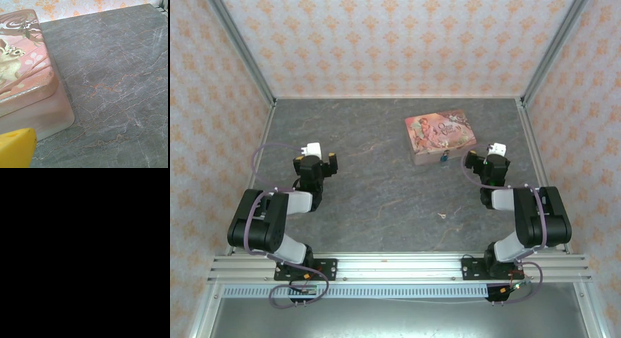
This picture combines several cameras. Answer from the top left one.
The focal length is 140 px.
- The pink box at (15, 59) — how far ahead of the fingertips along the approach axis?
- That'd be 2.3 inches.
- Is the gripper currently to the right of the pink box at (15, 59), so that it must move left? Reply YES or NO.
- YES
